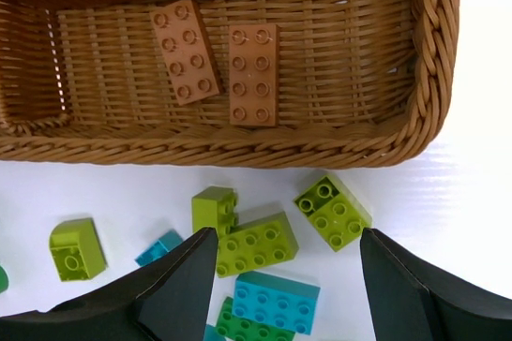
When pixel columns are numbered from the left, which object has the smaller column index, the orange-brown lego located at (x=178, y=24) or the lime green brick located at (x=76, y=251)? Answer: the lime green brick
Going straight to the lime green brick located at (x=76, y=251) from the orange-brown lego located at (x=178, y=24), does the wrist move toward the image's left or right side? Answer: left
